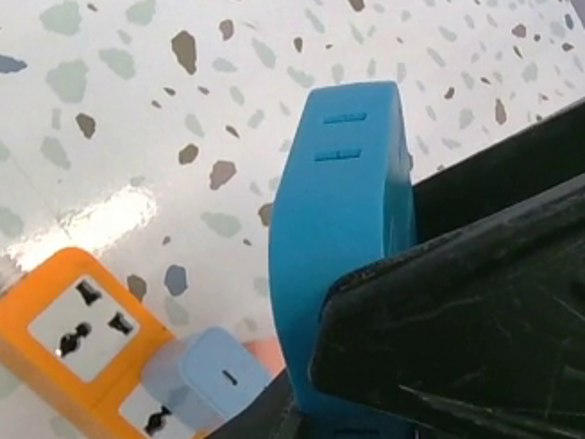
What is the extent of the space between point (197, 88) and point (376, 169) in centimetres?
30.6

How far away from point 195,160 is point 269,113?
58 mm

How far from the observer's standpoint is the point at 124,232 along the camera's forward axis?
14.07 inches

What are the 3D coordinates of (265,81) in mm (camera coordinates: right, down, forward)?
(-15, -81, 425)

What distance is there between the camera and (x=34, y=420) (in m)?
0.316

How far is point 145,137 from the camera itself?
14.80 inches

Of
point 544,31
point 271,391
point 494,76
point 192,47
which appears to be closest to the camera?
point 271,391

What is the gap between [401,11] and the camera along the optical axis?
1.646 ft

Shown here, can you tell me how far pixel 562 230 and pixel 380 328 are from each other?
2.6 cm

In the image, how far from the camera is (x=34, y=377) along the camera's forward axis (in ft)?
0.984

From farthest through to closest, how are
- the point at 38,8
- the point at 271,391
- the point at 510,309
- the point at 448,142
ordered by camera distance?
the point at 448,142 → the point at 38,8 → the point at 271,391 → the point at 510,309

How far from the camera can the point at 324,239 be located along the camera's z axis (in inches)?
3.93

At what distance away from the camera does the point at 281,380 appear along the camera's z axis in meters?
0.124

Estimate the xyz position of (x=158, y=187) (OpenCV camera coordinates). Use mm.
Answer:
(-67, -16, 372)

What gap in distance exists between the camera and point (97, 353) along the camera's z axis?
0.304m

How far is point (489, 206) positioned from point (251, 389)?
0.533ft

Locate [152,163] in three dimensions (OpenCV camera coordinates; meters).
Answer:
(-0.070, -0.028, 0.374)

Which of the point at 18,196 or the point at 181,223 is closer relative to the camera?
the point at 18,196

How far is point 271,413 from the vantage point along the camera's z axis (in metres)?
0.107

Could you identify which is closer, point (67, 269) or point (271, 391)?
point (271, 391)

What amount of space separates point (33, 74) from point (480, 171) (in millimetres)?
263

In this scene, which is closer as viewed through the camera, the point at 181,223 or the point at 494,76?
the point at 181,223

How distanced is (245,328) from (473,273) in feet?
0.988
